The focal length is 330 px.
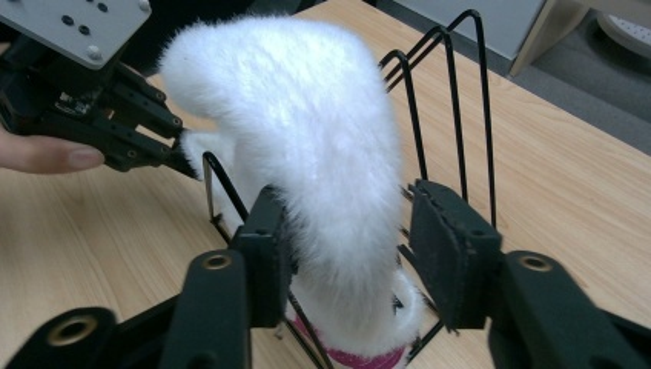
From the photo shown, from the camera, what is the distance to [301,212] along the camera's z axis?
9.2cm

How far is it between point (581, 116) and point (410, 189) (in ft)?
4.188

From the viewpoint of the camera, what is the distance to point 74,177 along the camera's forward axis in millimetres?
334

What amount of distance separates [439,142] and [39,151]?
333mm

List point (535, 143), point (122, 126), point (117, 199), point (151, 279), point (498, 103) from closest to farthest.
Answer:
point (122, 126) < point (151, 279) < point (117, 199) < point (535, 143) < point (498, 103)

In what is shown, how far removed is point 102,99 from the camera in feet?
0.712

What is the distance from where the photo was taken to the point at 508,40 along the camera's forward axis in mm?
1282

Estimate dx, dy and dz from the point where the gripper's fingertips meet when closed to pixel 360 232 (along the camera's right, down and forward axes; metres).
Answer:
(0.002, 0.008, -0.013)

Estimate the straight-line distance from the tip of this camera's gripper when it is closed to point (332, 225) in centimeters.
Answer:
2.2

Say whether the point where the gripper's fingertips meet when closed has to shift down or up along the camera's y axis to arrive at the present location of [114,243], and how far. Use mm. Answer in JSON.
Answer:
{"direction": "down", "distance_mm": 46}

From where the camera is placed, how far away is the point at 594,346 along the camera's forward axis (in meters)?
0.048

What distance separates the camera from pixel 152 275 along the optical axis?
0.274 metres

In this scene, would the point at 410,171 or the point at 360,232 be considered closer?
the point at 360,232

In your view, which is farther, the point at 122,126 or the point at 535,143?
the point at 535,143

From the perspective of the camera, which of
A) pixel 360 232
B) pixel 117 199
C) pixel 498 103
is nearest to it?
pixel 360 232

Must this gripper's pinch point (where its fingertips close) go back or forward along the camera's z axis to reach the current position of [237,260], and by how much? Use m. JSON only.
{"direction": "back", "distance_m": 0.044}

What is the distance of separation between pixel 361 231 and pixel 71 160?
0.190 m

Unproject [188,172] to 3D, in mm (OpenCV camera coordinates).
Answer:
(-100, -8, 244)

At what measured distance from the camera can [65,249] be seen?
0.949 feet

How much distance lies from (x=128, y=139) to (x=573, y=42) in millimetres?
1889

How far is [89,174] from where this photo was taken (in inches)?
13.24

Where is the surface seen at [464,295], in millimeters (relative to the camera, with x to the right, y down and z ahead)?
(31, 25, 74)

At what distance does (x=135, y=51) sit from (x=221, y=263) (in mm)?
1530

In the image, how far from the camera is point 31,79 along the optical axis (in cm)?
18.2

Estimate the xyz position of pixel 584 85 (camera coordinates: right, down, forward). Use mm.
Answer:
(1037, -395, 1324)

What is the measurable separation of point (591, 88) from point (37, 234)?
1.714 meters

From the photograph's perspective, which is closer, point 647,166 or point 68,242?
point 68,242
